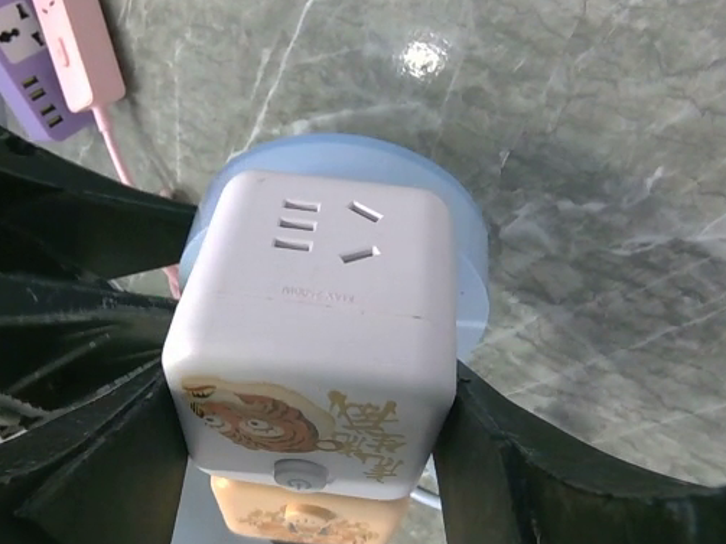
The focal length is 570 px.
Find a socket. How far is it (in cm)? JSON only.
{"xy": [321, 308], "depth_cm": 10.9}
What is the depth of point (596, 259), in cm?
22.9
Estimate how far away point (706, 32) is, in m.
0.178
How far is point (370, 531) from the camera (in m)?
0.149
